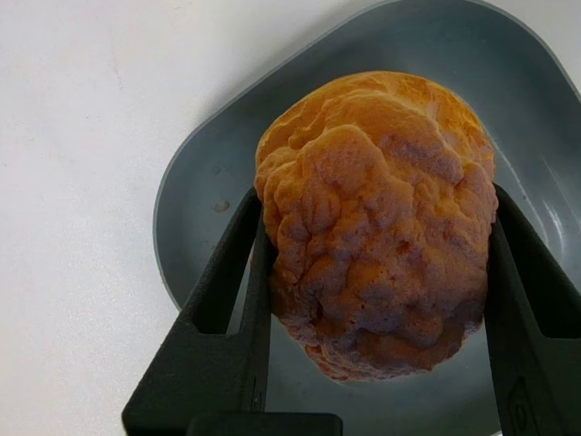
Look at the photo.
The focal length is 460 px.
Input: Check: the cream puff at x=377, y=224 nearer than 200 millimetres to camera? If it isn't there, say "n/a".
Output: yes
